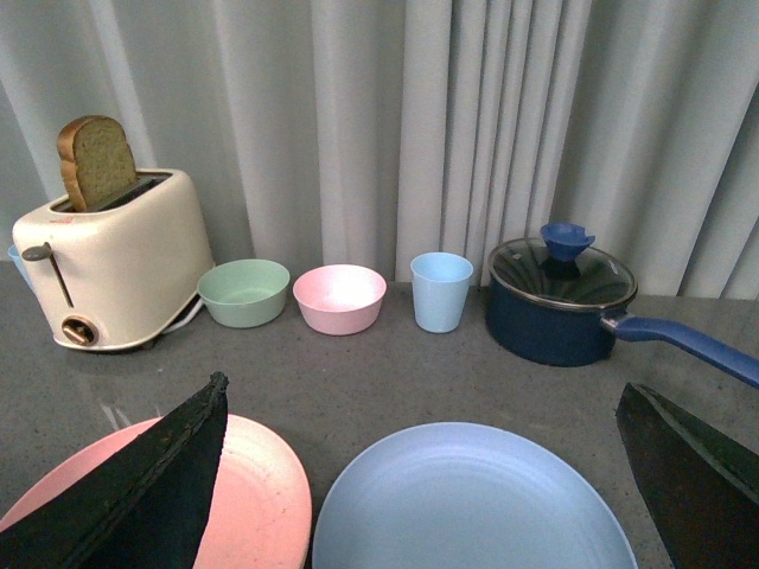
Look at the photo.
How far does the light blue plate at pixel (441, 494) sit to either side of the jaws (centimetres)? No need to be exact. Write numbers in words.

Four centimetres to the right

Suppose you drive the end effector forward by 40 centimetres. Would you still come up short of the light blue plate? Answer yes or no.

No

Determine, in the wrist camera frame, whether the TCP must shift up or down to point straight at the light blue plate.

Down

